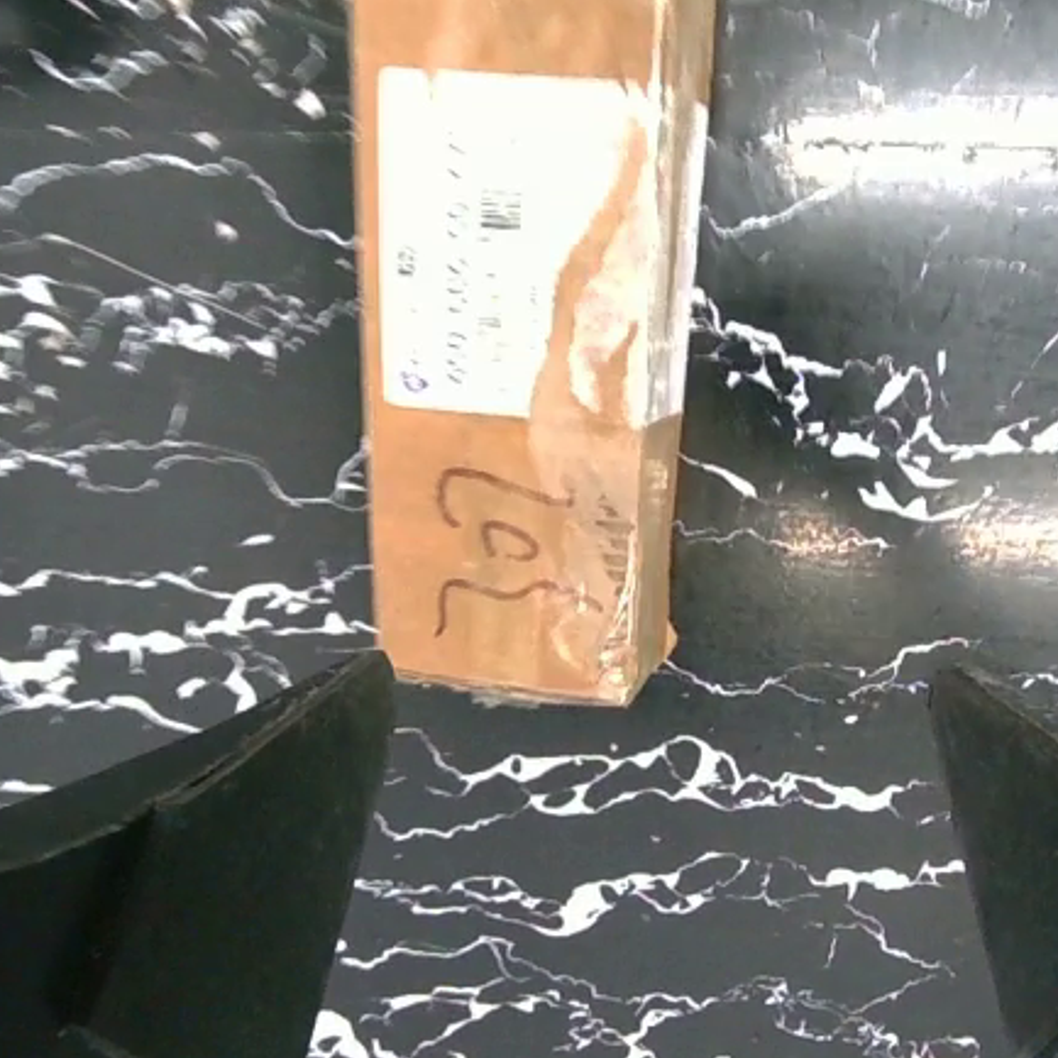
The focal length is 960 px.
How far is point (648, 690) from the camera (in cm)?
33.1
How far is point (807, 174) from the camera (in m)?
0.27
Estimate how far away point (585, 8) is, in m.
0.20
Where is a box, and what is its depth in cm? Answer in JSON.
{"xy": [529, 98], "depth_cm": 21.0}
